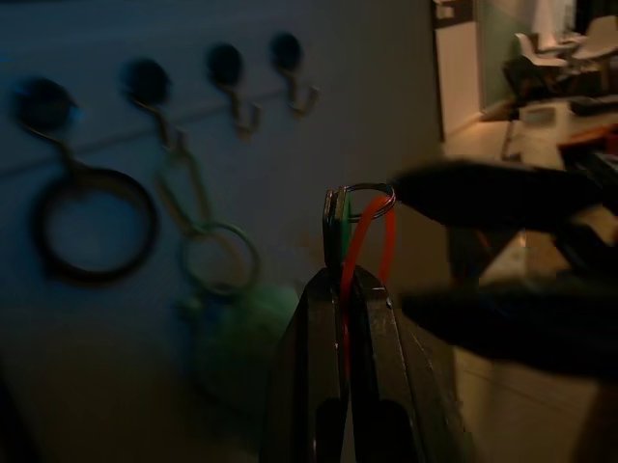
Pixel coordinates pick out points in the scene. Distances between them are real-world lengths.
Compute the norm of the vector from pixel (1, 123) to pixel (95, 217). About 1.9 in.
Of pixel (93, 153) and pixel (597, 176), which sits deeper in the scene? I'd go with pixel (93, 153).
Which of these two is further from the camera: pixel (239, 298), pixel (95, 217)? pixel (239, 298)
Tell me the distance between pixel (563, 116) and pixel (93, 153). Roughly 44.0 in.
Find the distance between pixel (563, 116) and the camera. Pixel (563, 116) sits about 38.0 in away.
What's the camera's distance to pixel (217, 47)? 7.8 in or so.
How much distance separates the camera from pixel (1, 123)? It's about 5.6 in away.
